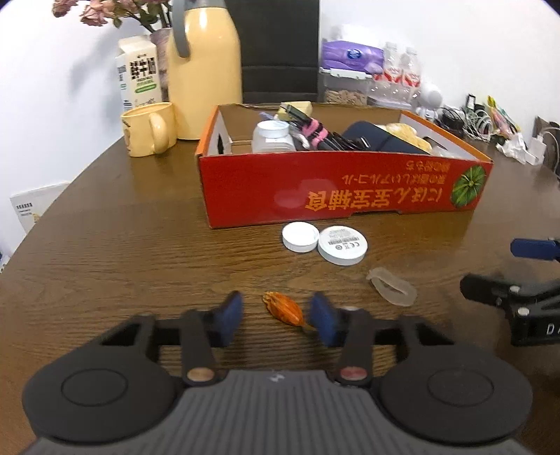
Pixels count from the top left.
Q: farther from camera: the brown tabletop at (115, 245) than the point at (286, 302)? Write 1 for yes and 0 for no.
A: 1
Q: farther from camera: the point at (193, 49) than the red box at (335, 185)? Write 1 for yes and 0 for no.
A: 1
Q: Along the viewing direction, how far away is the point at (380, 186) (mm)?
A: 223 millimetres.
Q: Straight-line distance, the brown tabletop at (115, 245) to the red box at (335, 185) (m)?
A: 0.210 metres.
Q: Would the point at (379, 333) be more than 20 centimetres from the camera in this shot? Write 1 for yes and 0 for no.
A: 0
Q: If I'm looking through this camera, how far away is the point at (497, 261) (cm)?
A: 19.5 centimetres.
